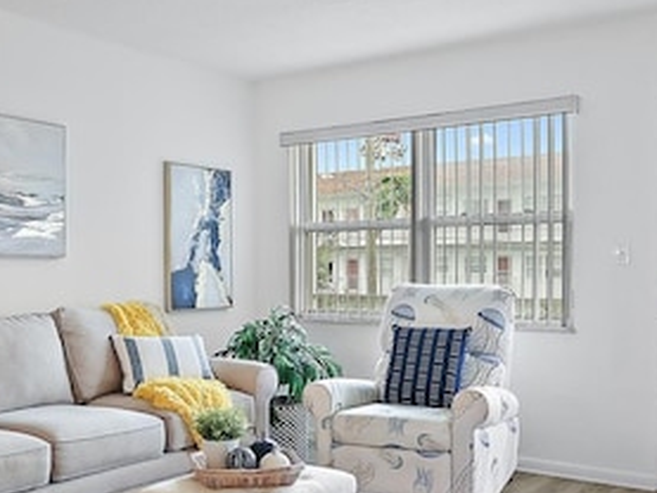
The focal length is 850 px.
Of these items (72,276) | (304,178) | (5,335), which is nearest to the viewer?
(5,335)

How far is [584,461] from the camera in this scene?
481cm

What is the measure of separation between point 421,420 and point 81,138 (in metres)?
2.40

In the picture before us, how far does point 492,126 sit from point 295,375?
6.19ft

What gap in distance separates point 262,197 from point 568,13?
7.79 feet

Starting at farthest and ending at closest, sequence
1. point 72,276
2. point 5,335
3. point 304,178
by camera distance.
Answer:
1. point 304,178
2. point 72,276
3. point 5,335

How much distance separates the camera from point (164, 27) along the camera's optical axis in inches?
184

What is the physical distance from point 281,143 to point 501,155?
154 centimetres

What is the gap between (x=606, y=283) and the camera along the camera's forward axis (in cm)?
481

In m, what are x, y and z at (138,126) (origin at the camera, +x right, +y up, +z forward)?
(-1.15, 0.72, 5.09)

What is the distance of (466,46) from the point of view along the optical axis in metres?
5.23

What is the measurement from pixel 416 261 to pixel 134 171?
1847 millimetres

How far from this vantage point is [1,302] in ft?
13.8

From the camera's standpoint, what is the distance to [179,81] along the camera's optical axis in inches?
214

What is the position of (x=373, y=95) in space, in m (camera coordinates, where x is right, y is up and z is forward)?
(0.27, 0.96, 5.58)

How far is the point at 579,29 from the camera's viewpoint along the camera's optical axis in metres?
4.91

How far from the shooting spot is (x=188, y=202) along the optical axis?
5.41 meters

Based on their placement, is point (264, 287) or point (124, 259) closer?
point (124, 259)

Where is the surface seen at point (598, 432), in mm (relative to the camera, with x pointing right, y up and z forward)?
(1451, -1017, 4774)

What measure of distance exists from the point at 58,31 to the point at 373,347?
2.74 metres

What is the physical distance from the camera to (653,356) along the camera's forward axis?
4.66 metres

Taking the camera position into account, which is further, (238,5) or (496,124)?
(496,124)
